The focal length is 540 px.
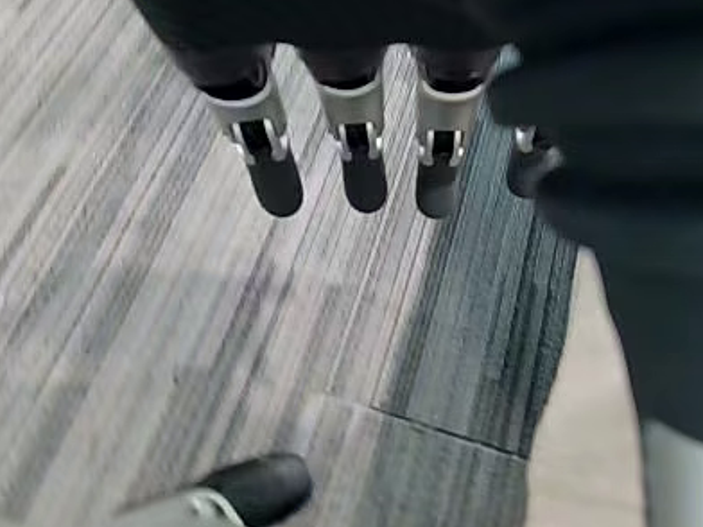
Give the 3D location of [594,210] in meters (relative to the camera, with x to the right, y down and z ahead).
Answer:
(0.028, -0.006, 0.060)

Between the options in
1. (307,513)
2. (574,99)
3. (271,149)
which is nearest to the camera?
(574,99)

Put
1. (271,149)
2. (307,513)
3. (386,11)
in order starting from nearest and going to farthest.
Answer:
(386,11) → (271,149) → (307,513)

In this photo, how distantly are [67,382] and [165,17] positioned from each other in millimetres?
491

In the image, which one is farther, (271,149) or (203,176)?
(203,176)

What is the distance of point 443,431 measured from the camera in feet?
1.694

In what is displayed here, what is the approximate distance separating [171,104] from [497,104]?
1.953 feet

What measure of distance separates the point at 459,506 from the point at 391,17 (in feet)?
1.648

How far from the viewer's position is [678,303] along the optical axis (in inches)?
2.28

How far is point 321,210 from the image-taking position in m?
0.575

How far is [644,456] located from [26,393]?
536mm

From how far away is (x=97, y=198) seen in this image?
1.833ft

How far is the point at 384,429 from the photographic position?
1.678 ft

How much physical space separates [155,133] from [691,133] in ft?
1.973

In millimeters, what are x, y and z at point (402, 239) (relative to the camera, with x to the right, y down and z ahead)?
(55, -26, 573)

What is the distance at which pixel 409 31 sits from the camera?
0.082m

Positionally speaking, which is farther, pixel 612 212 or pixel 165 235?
pixel 165 235

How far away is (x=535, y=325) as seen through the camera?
0.557 m

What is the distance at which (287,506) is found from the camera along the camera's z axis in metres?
0.473

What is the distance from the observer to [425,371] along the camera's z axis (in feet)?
1.739

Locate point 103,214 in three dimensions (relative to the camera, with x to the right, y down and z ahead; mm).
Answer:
(-241, -49, 554)

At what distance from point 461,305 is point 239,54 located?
1.545 ft

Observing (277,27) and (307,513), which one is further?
(307,513)
